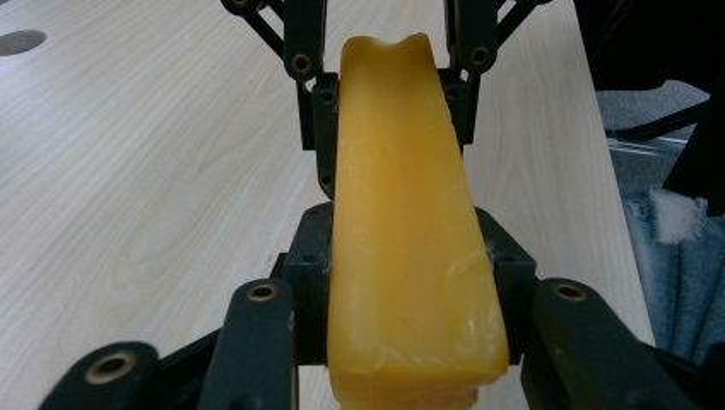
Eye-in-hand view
Q: From where this photo was taken, how far away is the long yellow-orange waxy block at (411, 231)? A rough figure will do.
A: 8 cm
Q: How far are pixel (79, 185) and the long yellow-orange waxy block at (411, 231) from each other? A rough figure will do.
A: 24 cm
Q: camera to pixel (62, 243) distance pls
A rough figure will do.
A: 20 cm
Q: how far pixel (190, 67) from pixel (655, 200)
A rough figure will do.
A: 38 cm
Q: Tell me how much more distant pixel (199, 24) is than pixel (498, 236). A rough figure will do.
A: 29 cm
Q: I need the actual distance from pixel (498, 236) to pixel (199, 24), not the on-screen one. A rough figure will do.
A: 39 cm
Q: From the camera's viewpoint, is pixel (655, 200) closer in than pixel (190, 67)?
A: yep
